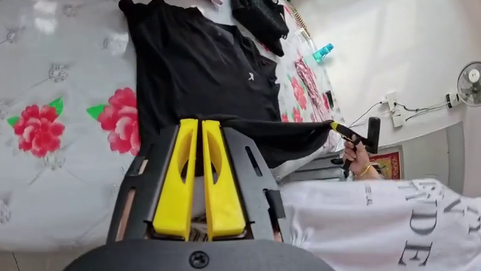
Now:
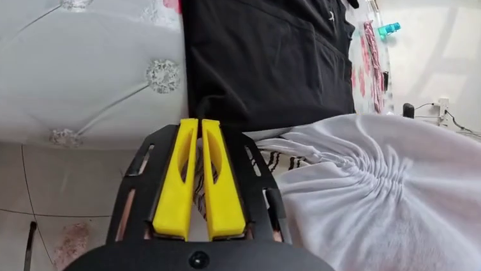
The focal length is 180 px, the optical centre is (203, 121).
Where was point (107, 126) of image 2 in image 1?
[97, 235]
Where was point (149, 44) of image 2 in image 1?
[109, 182]
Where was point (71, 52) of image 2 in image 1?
[64, 198]
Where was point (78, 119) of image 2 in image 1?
[79, 235]
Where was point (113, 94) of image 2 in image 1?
[96, 218]
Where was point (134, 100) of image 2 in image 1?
[109, 218]
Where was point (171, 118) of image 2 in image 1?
hidden
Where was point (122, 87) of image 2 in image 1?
[100, 213]
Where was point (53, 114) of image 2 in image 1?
[63, 235]
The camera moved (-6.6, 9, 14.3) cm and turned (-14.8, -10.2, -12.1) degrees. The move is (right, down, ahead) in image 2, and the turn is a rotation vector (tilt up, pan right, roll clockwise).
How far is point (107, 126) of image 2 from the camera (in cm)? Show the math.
Match in image 1: (97, 235)
Lens distortion: too large to triangulate
Estimated depth ≈ 19.5 cm
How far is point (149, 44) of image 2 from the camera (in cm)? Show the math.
Match in image 1: (109, 182)
Lens distortion: too large to triangulate
Estimated depth ≈ 20.1 cm
